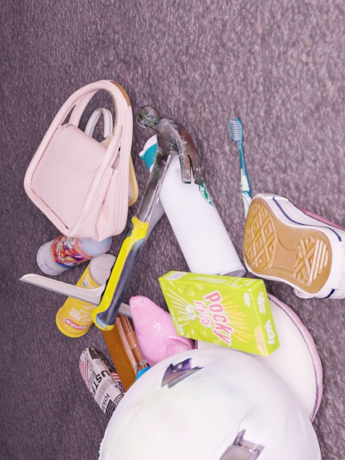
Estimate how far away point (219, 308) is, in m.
0.693
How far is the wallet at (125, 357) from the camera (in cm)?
104.0
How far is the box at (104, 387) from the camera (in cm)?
111.8
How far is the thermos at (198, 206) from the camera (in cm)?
78.8
